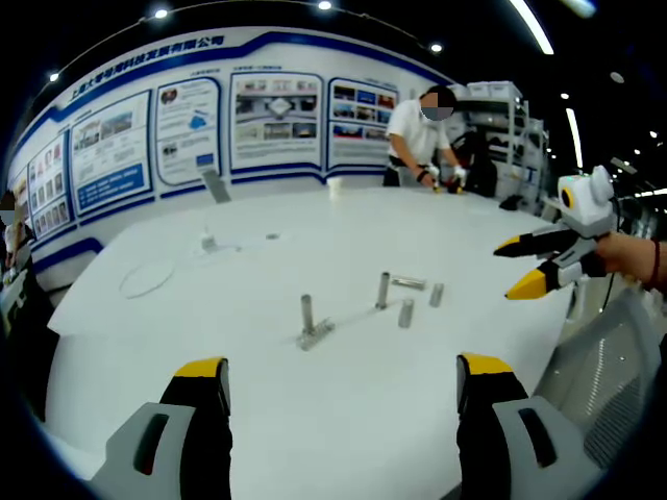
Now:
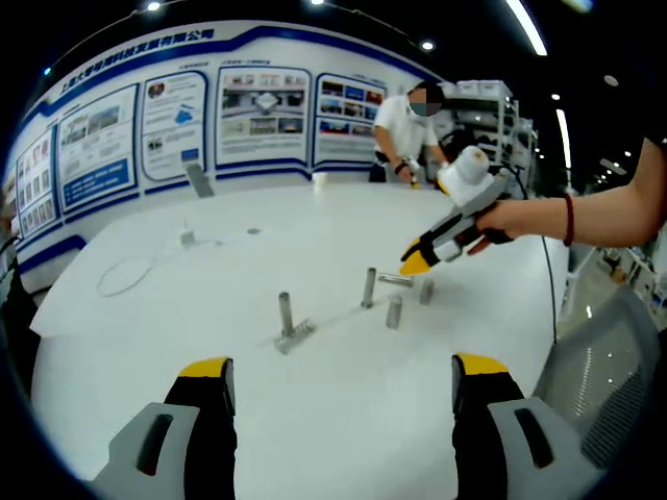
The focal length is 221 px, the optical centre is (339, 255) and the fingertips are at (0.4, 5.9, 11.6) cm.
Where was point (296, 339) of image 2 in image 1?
[316, 337]
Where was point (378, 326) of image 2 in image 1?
[392, 326]
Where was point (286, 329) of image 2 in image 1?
[307, 328]
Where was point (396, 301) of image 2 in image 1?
[408, 303]
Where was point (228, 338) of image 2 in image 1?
[251, 337]
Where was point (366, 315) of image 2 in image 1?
[380, 315]
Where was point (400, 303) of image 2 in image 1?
[412, 305]
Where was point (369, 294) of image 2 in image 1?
[383, 296]
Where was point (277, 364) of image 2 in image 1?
[297, 361]
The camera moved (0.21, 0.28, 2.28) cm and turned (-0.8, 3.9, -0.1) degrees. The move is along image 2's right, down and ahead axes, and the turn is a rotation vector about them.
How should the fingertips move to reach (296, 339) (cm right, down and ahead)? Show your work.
Match in image 1: (316, 337)
Lens distortion: small
Corrected for the turn = (316, 337) rotated by (0.8, -3.9, 0.1) degrees = (301, 334)
Parallax in x = 301 - 296 = 5 px, too small to triangulate
Depth ≈ 23.8 cm
Right of the camera ≈ -4.9 cm
Down from the camera ≈ 9.6 cm
From the fingertips = (right, down, depth) - fingertips = (-4.9, 9.6, 23.8) - (0.4, 5.9, 11.6) = (-5.3, 3.7, 12.2) cm
Between the fingers? no
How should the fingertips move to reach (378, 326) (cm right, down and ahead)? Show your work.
Match in image 1: (392, 326)
Lens distortion: small
Corrected for the turn = (392, 326) rotated by (0.8, -3.9, 0.1) degrees = (376, 322)
Parallax in y = 322 - 326 = -4 px, too small to triangulate
Depth ≈ 26.4 cm
Right of the camera ≈ 5.0 cm
Down from the camera ≈ 8.9 cm
From the fingertips = (right, down, depth) - fingertips = (5.0, 8.9, 26.4) - (0.4, 5.9, 11.6) = (4.6, 3.0, 14.8) cm
Between the fingers? no
